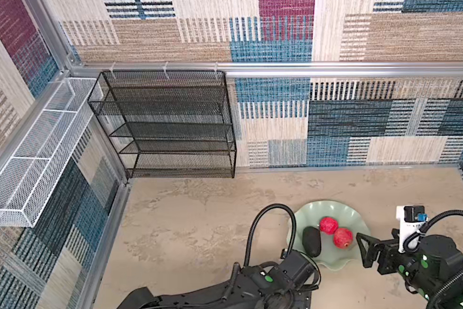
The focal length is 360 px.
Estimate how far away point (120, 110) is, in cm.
103.6
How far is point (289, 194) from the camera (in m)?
1.167
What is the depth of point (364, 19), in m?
0.886
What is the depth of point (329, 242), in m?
1.035
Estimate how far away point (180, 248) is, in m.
1.041
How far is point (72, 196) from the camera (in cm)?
97.9
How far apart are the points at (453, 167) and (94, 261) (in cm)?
121.1
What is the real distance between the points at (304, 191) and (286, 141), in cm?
17.8
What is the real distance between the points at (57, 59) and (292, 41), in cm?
59.9
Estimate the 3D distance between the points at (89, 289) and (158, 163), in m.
0.455
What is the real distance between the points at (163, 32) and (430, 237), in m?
0.785
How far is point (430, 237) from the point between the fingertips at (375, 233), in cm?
18.6
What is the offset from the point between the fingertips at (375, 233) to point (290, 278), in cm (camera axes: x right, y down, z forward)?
-19.2, 7.6, -12.6
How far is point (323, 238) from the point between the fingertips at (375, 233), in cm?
24.6
